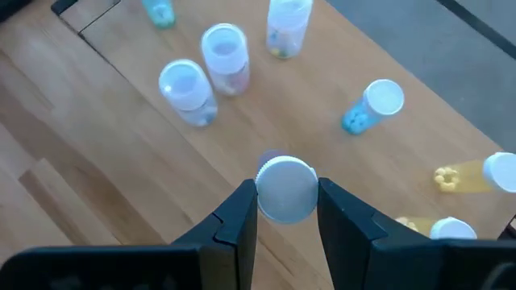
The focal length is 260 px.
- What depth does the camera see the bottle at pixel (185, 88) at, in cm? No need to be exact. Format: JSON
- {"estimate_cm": 17}
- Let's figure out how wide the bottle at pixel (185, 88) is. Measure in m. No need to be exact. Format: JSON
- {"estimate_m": 0.03}
